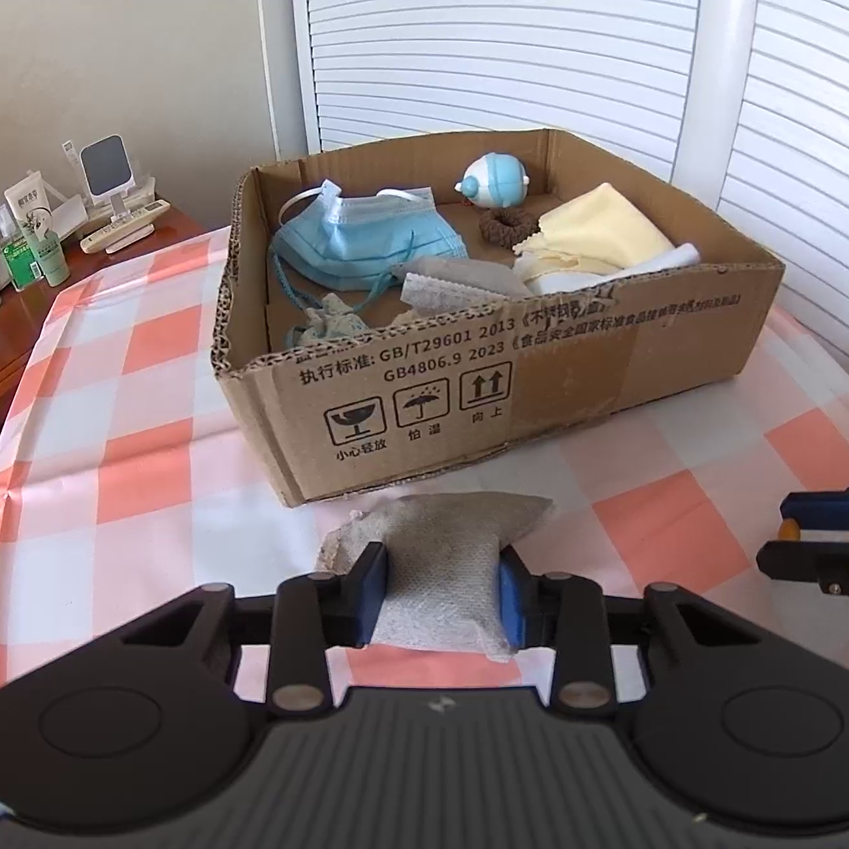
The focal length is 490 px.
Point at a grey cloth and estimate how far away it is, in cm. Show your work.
Pixel: (445, 543)
Edges: (418, 648), (439, 494)
Size in the image = √((439 - 418)² + (648 - 494)²) = 155 px
True size ≈ 5.1 cm
Distance = focal length · true size / size in the image = 490 · 5.1 / 155 = 16.1 cm
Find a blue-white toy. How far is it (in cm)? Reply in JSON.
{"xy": [496, 181], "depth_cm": 32.2}
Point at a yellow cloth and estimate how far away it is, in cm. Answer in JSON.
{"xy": [597, 231], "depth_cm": 25.9}
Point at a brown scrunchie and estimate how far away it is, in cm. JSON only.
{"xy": [510, 225], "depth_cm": 32.4}
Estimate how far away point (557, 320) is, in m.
0.165
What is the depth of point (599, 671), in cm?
6.4
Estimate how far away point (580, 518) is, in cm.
19.3
